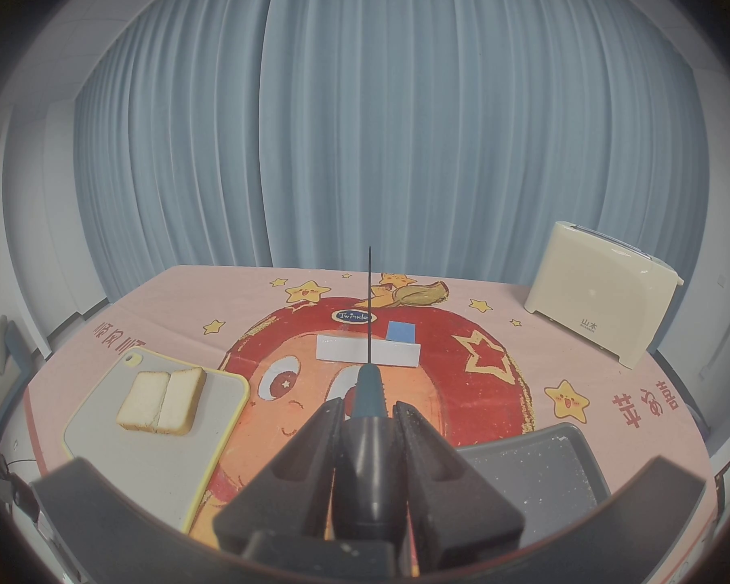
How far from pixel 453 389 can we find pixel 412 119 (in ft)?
2.832

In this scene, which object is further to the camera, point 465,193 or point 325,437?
point 465,193

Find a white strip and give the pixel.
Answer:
(368, 351)

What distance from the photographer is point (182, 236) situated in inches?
41.97

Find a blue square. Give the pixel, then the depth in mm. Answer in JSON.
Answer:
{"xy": [401, 331], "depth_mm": 279}

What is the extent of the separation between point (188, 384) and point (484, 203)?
1030 mm

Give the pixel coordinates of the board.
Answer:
[135,455]

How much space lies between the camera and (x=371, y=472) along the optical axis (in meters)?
0.054

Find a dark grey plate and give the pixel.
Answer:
(540,478)

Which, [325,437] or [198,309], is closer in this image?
[325,437]

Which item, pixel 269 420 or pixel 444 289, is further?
pixel 444 289

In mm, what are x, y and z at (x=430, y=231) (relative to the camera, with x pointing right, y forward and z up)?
(281, 860, 260)

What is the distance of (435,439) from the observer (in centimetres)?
6.0

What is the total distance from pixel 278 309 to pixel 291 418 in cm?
19.5

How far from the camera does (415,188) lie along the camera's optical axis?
2.543ft

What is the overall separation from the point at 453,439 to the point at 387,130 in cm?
95.1

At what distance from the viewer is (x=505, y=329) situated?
0.273m

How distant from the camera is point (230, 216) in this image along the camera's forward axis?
37.10 inches

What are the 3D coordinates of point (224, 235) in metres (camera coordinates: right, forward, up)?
(-0.784, 1.020, 0.316)

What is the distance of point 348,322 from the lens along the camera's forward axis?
11.76 inches

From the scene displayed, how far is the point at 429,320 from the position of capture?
0.299 metres

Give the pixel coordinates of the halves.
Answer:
(163, 399)
